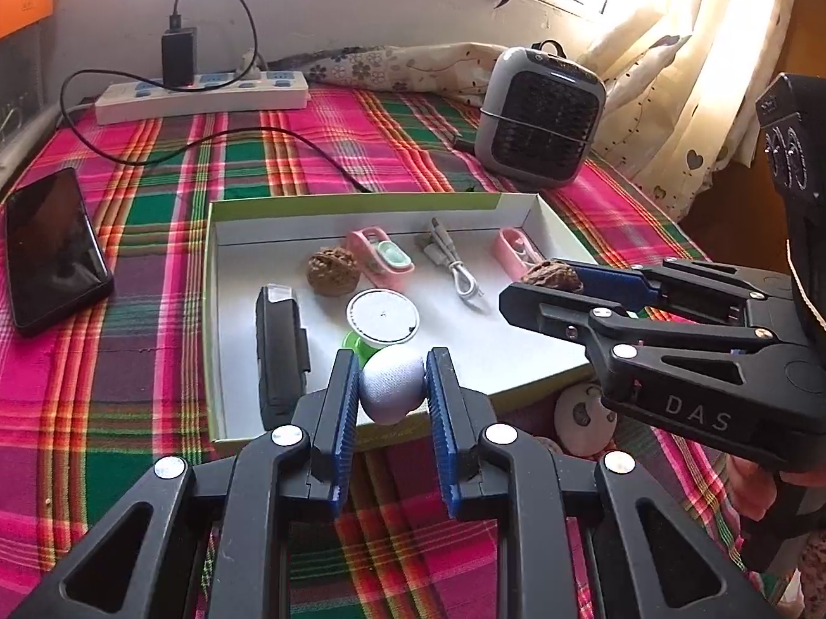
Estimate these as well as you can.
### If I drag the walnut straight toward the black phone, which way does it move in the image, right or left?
Left.

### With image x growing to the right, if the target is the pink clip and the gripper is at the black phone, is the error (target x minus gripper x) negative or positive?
Positive.

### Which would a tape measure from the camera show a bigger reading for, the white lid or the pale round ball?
The white lid.

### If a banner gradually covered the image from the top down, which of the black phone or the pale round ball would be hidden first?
The black phone.

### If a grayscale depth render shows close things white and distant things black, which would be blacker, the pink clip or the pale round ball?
The pink clip.

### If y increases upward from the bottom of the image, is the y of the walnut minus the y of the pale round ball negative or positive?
Positive.

